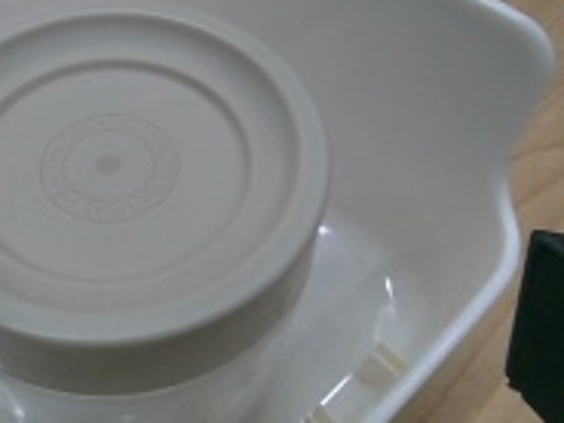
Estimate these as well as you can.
The white tray at 485,47 farther than the jar at 108,231 by? Report lengths in centimeters. Use a full sentence.
Relative to the camera, the white tray at 485,47 is deeper than the jar at 108,231 by 4.2 centimeters.
How far is the beige lid at 108,160 from me, looking through this camera? Report lengths in centimeters. Use a full sentence.
Looking through the camera, the beige lid at 108,160 is about 11.9 centimeters away.
Tell me which of the surface at 384,332 and the surface at 136,35 is more distant from the lens. Use a full sentence.
Between the surface at 384,332 and the surface at 136,35, the more distant from the lens is the surface at 384,332.
Quick one: depth of the surface at 541,308? Report lengths in centimeters. Use a full sentence.
The surface at 541,308 lies at roughly 9.4 centimeters from the camera.
Check: the surface at 350,200 nearer than 10 centimeters to camera?
No.
depth of the surface at 265,65
Report lengths in centimeters. Use a full sentence.
The surface at 265,65 lies at roughly 13.2 centimeters from the camera.
